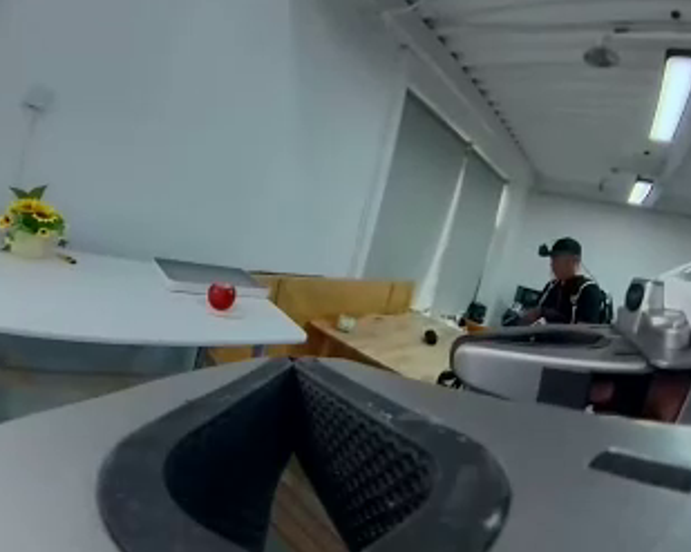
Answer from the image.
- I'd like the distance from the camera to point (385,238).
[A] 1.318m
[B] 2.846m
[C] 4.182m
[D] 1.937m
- [B]
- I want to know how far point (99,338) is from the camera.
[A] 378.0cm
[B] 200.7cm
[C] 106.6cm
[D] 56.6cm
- [D]
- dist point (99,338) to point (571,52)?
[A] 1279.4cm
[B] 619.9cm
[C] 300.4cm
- [C]
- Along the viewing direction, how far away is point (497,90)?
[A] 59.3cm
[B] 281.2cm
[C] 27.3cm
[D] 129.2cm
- [B]
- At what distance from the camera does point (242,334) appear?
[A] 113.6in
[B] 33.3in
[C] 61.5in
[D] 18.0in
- [B]
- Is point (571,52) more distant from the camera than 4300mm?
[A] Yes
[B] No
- [B]
